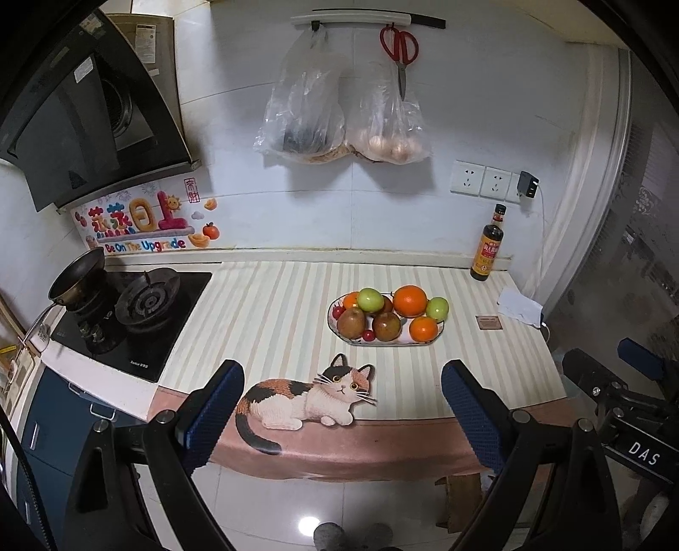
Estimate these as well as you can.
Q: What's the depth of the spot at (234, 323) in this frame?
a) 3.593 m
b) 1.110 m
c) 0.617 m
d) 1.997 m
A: c
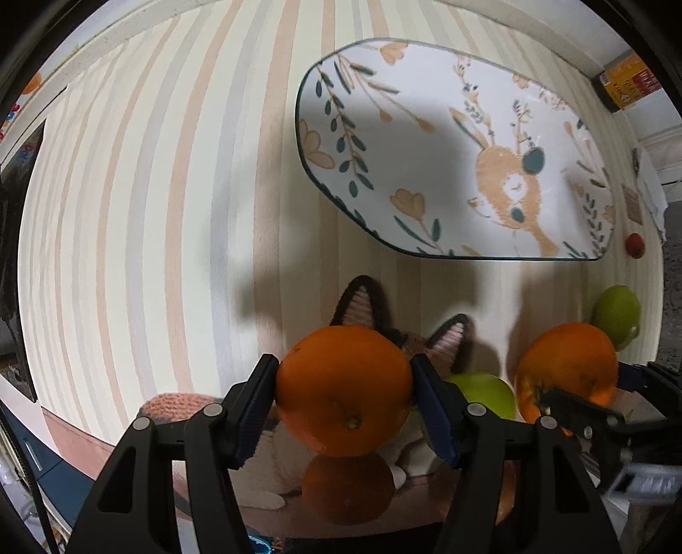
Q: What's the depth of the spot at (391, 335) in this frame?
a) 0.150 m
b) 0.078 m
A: a
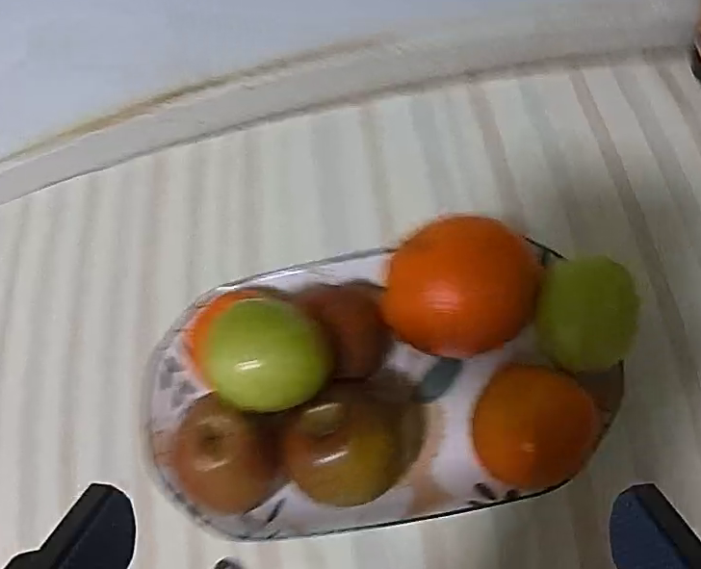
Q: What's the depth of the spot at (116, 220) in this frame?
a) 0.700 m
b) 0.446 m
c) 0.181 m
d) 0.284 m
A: b
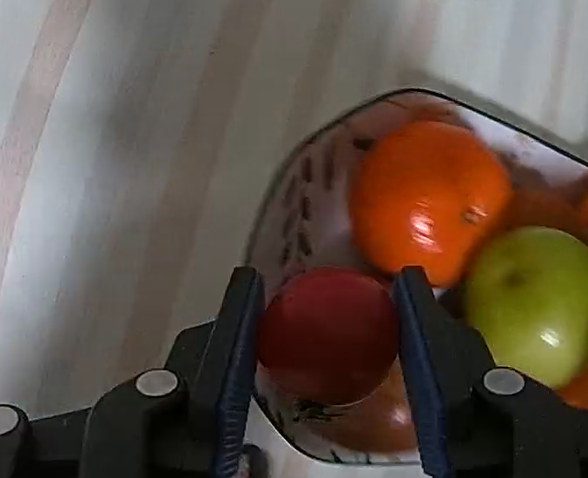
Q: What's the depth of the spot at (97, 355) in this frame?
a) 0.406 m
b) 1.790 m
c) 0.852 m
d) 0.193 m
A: d
